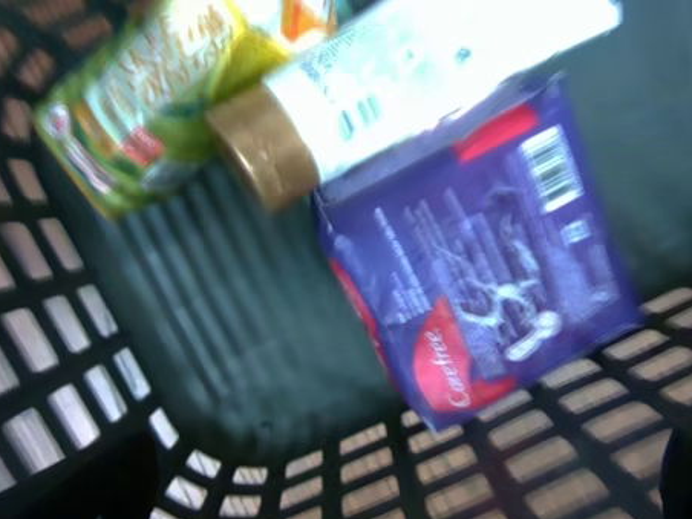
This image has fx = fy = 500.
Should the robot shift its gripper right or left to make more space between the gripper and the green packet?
Right.
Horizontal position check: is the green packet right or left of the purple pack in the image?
Left.
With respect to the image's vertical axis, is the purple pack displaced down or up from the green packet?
Down.
